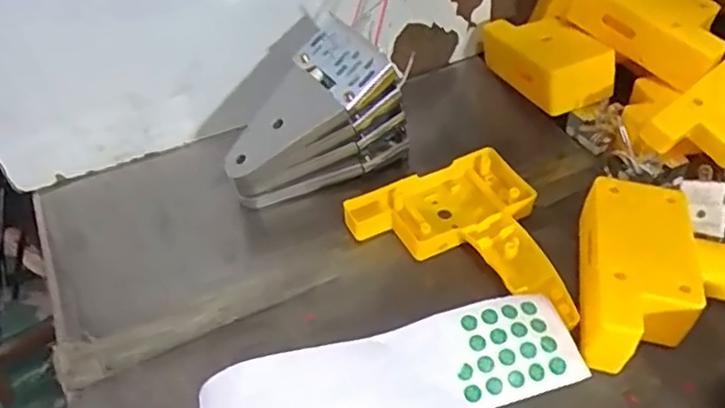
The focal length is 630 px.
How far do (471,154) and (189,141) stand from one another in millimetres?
240

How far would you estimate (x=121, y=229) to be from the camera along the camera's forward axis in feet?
1.567

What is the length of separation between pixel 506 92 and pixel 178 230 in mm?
306

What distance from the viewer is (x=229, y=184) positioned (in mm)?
490

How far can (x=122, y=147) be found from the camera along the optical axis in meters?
0.524

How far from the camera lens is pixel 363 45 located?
1.426ft

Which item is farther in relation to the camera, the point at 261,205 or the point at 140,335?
the point at 261,205

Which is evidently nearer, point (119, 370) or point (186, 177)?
point (119, 370)

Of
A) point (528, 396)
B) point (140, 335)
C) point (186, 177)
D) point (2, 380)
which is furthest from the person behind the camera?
point (2, 380)

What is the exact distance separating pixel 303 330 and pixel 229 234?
0.117 metres

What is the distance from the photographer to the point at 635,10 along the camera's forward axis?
1.630 ft

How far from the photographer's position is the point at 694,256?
0.381m

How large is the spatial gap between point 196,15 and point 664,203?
16.16 inches

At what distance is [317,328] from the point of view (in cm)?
39.6

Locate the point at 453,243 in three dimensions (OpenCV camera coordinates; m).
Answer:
(0.063, 0.027, 0.436)

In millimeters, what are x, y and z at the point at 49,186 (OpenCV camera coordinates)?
(-254, -14, 512)

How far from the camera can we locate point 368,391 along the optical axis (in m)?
0.356

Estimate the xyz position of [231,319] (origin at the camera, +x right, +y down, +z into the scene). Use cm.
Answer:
(-8.4, 7.4, 40.4)

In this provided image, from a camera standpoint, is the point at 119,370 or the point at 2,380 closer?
the point at 119,370

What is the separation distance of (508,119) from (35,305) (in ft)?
4.081

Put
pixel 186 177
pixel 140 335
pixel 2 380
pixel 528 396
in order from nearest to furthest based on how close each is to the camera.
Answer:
pixel 528 396
pixel 140 335
pixel 186 177
pixel 2 380

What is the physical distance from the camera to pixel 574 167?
503mm

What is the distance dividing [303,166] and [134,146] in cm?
16.9
